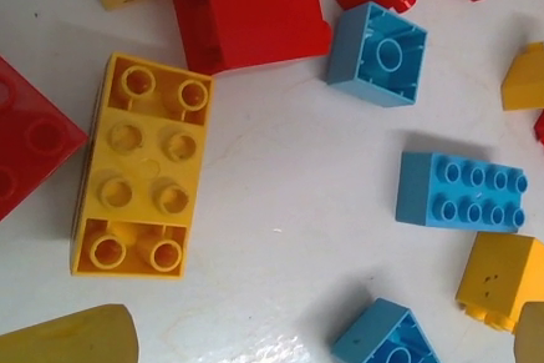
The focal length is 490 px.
### Would it be false to say the long yellow lego at column 154, row 106 is to the right of the blue brick at column 386, row 358 from the camera's view?
A: no B: yes
B

### If the arm was aimed at the long yellow lego at column 154, row 106 but stopped at the blue brick at column 386, row 358, on which side of its target did it miss, left or right?
A: left B: right
B

